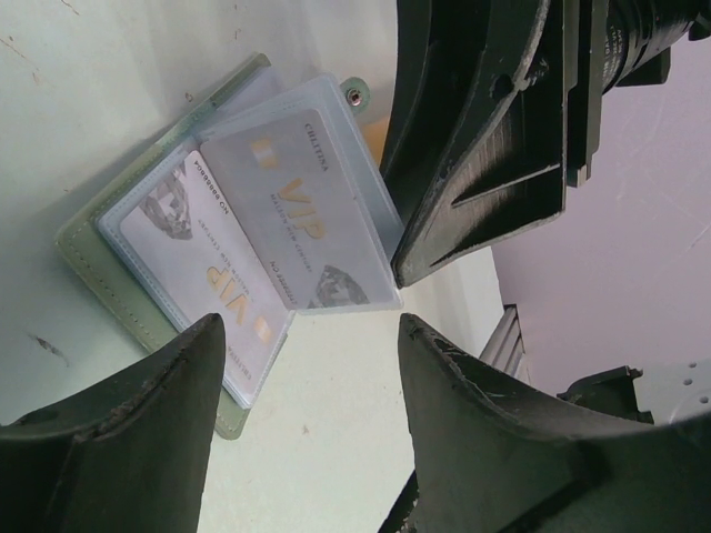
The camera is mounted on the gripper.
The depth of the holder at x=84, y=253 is 5.5 inches.
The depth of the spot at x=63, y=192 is 5.5 inches.
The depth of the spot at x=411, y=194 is 8.2 inches.
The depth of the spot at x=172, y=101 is 7.3 inches.
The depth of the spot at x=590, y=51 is 7.3 inches.
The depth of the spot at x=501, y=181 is 7.8 inches.
